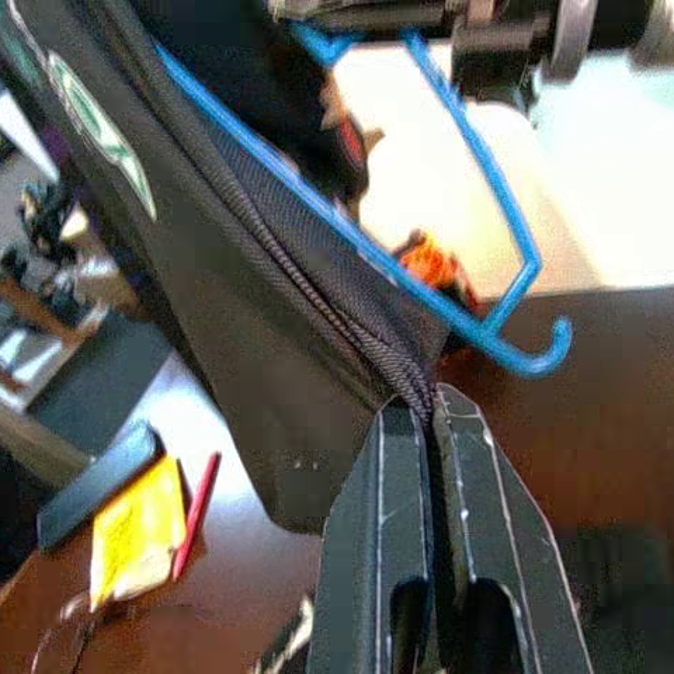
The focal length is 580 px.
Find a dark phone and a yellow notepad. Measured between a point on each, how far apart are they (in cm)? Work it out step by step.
Dark phone: pixel (124, 462), depth: about 68.9 cm
Yellow notepad: pixel (139, 530), depth: about 59.1 cm
Difference in the image plane: about 7.6 cm
Depth difference = 68.9 - 59.1 = 9.8 cm
Straight-line distance = sqrt(difference in the image plane^2 + depth difference^2) = sqrt(7.6^2 + 9.8^2) = 12.4 cm
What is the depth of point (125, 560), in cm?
57.0
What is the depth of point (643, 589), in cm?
29.4
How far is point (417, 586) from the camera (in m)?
0.060
